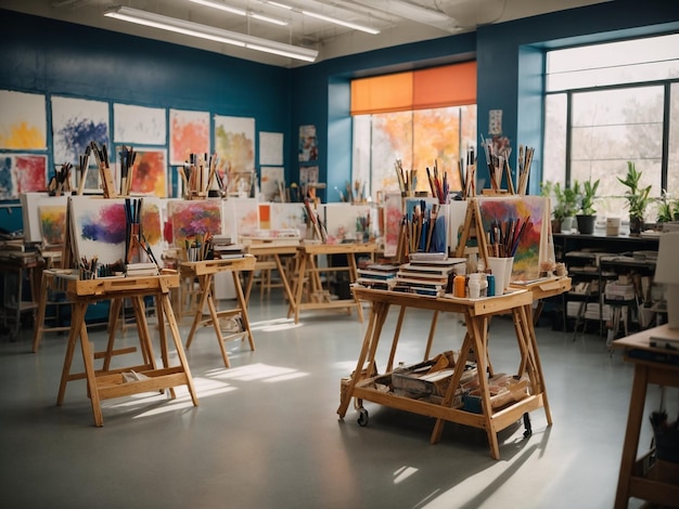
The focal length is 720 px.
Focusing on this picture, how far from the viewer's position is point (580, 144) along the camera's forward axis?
8.71 metres

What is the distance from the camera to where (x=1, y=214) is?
27.6 ft

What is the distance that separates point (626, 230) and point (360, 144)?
4.91 m

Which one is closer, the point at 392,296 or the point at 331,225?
the point at 392,296

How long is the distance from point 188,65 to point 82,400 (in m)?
6.49

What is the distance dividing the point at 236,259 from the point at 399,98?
5.37m

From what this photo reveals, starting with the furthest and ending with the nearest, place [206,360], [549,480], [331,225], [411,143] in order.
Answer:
1. [411,143]
2. [331,225]
3. [206,360]
4. [549,480]

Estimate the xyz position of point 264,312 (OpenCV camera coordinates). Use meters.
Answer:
(-0.95, 0.73, 9.00)

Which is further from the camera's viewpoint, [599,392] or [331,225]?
[331,225]

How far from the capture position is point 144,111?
9891 millimetres

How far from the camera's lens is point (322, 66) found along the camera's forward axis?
37.8ft

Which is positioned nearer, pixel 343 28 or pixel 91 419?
pixel 91 419

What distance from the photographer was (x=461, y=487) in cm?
363

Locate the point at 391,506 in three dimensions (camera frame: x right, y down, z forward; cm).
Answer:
(24, 119, 338)

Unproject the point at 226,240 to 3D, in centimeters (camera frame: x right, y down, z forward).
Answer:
(-105, -13, 664)

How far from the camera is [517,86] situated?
8609 mm

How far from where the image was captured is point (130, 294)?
4922 millimetres

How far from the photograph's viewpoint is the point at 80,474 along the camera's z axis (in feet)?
12.4

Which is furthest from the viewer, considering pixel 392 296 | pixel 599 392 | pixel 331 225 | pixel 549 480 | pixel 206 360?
pixel 331 225

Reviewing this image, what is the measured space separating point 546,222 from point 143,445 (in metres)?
3.03

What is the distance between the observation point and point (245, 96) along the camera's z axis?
1130 centimetres

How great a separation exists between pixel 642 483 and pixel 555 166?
633 cm

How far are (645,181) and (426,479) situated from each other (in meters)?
5.75
